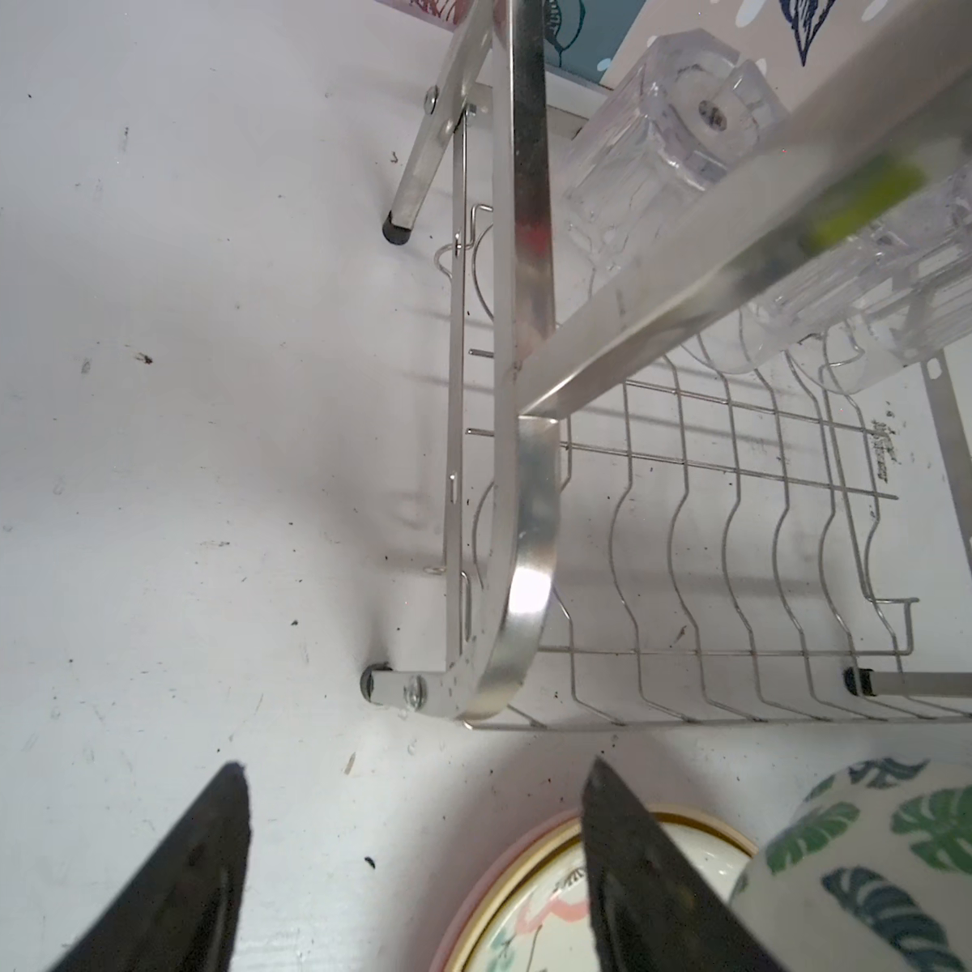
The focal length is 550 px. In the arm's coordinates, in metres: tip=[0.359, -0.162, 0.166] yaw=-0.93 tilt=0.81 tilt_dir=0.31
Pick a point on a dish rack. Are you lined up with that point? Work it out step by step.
Dish rack: pixel (677, 585)
Spot straight below the gripper: (288, 706)
Error right in the image ~ 0.216 m
Error up in the image ~ 0.054 m
Image right, in the arm's axes = (cos(yaw), sin(yaw)) = (cos(-0.93), sin(-0.93)) = (0.598, -0.802)
Image up, in the arm's axes = (-sin(yaw), cos(yaw)) = (0.802, 0.598)
Move = error right * image right + error up * image up = 0.216 * (0.598, -0.802) + 0.054 * (0.802, 0.598) = (0.172, -0.141) m
Goal = tip + move = (0.359, -0.162) + (0.172, -0.141) = (0.531, -0.303) m
Distance to move = sqrt(0.172**2 + (-0.141)**2) = 0.222 m
Lined up (within 0.02 m)? 0.222 >= 0.02, so no
